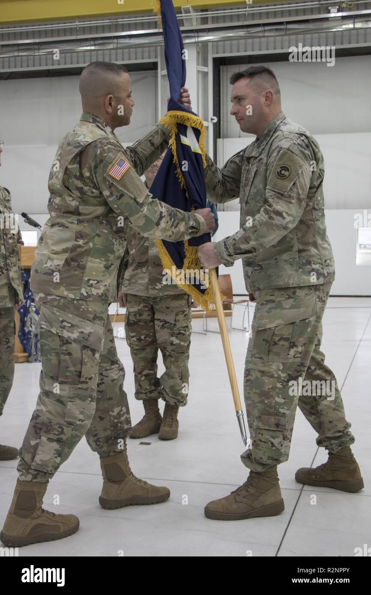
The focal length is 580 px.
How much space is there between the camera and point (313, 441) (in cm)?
331

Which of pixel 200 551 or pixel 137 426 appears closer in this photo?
pixel 200 551

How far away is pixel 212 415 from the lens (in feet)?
12.8

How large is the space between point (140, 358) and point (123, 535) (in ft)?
4.51

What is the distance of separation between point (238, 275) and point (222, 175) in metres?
10.3

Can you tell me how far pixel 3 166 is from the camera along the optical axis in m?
13.9

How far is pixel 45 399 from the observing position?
2145 millimetres

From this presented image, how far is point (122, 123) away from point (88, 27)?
11247 millimetres

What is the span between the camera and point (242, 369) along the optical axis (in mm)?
5395

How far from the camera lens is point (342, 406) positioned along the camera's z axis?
8.52 feet

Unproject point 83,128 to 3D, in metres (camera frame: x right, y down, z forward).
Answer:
(-0.38, -0.64, 2.18)

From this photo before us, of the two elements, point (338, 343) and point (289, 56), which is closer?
point (338, 343)

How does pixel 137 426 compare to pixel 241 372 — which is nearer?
pixel 137 426

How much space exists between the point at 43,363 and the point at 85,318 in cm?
23

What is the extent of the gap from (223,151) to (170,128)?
10.9 meters

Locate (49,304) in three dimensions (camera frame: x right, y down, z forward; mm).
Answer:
(-510, 25, 2160)

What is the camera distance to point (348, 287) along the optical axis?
12.9 metres

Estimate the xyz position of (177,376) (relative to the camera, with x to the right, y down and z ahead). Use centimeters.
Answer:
(-5, 47, 343)

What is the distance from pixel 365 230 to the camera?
12.7 m

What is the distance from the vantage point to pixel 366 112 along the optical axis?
12.8m

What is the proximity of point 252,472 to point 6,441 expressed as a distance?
1659 millimetres

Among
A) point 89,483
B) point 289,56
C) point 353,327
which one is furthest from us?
point 289,56

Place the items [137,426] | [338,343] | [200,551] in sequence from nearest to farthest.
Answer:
[200,551] < [137,426] < [338,343]
